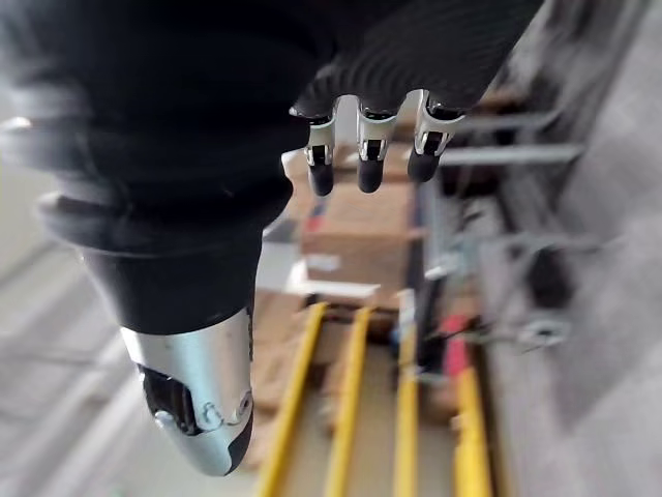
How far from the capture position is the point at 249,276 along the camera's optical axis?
0.069m

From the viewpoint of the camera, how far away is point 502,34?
66 mm

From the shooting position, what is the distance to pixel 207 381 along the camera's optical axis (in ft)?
0.245

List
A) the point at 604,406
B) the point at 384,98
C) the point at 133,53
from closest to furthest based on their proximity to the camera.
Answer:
the point at 133,53 → the point at 384,98 → the point at 604,406

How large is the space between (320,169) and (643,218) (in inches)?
41.60

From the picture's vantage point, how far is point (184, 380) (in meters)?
0.073

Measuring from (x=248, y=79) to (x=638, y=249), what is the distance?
1.137 metres

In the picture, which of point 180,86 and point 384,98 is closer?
point 180,86

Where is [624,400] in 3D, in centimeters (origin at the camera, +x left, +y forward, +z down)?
(-80.0, 82.1, 37.9)

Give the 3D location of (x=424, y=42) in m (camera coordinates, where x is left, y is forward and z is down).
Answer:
(-0.020, 0.062, -0.042)

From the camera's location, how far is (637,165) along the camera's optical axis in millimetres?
830

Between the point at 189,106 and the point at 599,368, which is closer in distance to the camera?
the point at 189,106

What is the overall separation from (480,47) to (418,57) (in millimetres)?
15

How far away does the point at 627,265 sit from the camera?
0.844 metres

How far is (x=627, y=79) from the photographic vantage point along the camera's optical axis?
0.860m

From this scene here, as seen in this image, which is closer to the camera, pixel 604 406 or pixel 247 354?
pixel 247 354

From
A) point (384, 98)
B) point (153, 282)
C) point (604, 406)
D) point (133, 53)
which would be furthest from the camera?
point (604, 406)

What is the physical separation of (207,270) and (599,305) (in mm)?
1209

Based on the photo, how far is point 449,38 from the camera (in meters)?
0.063

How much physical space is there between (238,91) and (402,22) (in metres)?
0.032

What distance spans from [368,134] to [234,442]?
138mm

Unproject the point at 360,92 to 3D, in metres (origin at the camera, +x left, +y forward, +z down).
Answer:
(-0.009, 0.076, -0.040)

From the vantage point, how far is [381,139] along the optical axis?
15.5cm
